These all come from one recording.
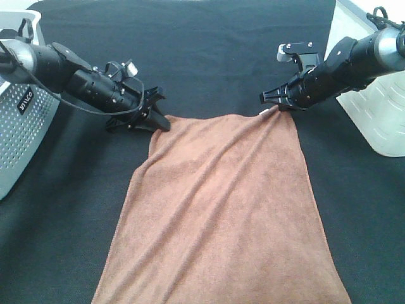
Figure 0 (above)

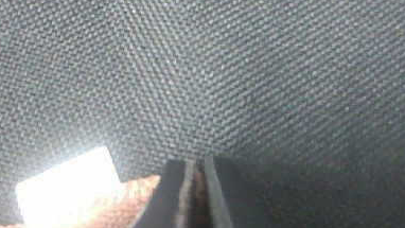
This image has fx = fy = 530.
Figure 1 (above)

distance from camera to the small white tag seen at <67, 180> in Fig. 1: 13 centimeters.
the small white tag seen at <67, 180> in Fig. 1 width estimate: 1 centimeter.
